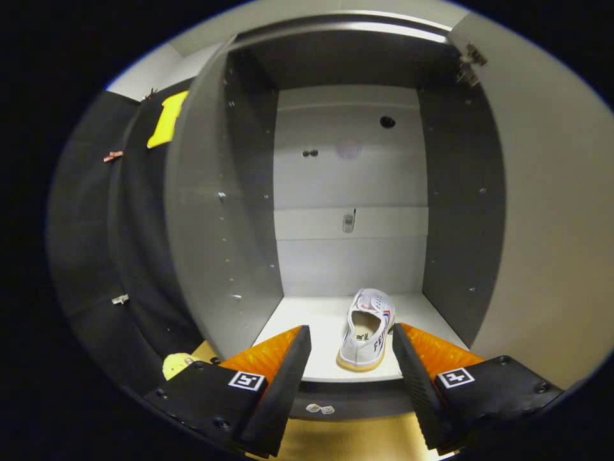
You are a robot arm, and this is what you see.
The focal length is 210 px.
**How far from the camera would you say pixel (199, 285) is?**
Looks like 208 millimetres.

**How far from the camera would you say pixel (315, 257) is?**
Looks like 462 millimetres.

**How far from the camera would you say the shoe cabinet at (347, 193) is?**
Looks like 430 millimetres.

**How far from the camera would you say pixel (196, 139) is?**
Looks like 197 millimetres.

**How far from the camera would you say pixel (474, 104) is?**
Looks like 165 millimetres.

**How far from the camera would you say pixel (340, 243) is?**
Looks like 447 millimetres.

